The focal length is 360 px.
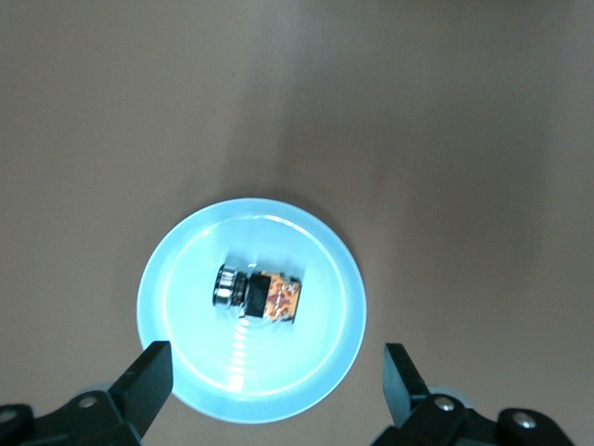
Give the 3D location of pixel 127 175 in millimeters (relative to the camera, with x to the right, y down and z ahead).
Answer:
(-145, -44, 301)

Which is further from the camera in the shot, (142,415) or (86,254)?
(86,254)

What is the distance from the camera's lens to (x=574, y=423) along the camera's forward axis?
323 millimetres

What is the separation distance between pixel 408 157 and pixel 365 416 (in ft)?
0.756

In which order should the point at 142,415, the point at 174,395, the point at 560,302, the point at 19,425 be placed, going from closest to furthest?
1. the point at 19,425
2. the point at 142,415
3. the point at 174,395
4. the point at 560,302

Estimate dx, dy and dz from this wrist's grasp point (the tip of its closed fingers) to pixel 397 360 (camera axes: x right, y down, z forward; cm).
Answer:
(4.7, -1.3, -3.1)

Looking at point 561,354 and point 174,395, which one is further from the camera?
point 561,354

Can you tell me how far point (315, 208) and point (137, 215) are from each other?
15.0 cm

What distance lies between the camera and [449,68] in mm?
304

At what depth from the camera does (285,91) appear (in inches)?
11.87

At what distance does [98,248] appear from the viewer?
303 millimetres

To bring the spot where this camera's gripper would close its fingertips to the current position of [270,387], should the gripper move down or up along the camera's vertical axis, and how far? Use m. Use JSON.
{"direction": "down", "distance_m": 0.076}

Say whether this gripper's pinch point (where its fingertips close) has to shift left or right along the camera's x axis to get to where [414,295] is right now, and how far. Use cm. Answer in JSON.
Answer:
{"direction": "right", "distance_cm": 11.0}

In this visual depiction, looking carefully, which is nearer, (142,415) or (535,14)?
(142,415)

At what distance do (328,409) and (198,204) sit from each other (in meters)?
0.211

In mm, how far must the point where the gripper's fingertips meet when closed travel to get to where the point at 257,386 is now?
164

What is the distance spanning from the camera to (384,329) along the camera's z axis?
314 mm

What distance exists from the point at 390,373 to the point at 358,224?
18.2 centimetres

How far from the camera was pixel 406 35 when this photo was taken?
30.2 centimetres

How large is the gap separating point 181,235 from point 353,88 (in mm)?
188

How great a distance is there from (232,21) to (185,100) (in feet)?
0.251

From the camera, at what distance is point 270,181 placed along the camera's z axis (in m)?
0.305

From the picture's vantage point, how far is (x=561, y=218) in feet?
1.029

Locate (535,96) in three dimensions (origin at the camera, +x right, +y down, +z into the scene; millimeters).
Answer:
(203, -113, 308)

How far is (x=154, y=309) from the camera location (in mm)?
297

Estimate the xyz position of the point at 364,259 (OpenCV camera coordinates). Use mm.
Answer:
(55, 28, 311)

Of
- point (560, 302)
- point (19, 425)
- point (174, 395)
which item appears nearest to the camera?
point (19, 425)
